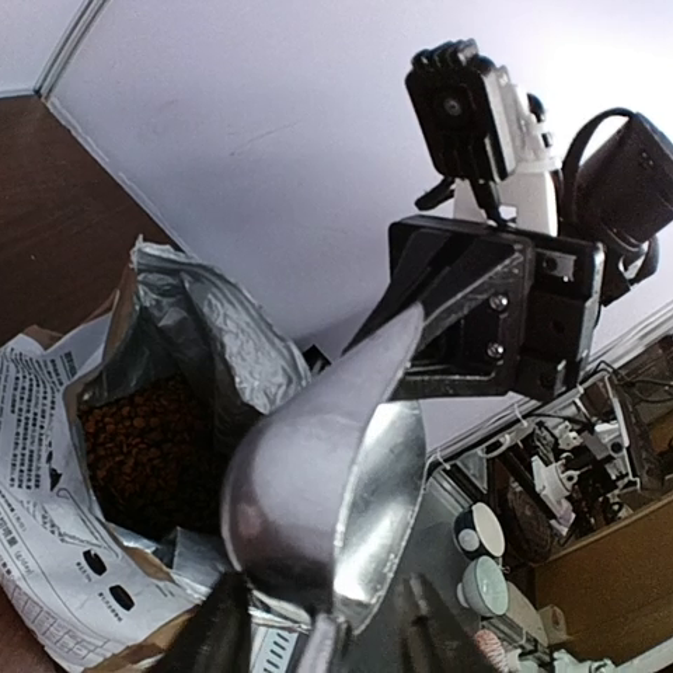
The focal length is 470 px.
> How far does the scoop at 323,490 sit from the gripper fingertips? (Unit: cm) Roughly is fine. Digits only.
3
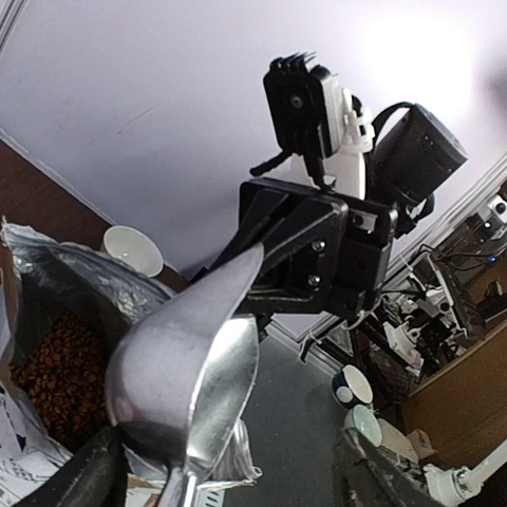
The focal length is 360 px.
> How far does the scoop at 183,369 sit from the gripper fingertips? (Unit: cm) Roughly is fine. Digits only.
3
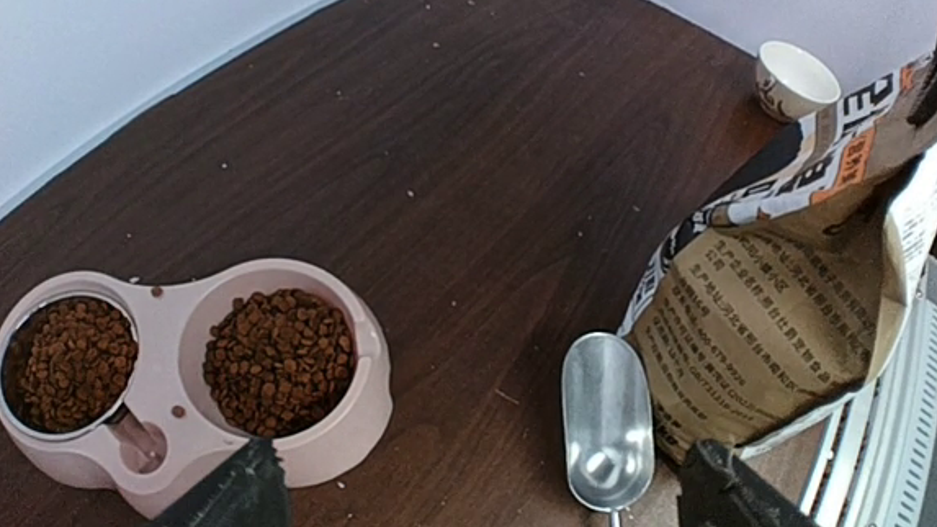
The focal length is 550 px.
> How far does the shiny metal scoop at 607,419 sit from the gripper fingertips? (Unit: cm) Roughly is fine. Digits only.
25
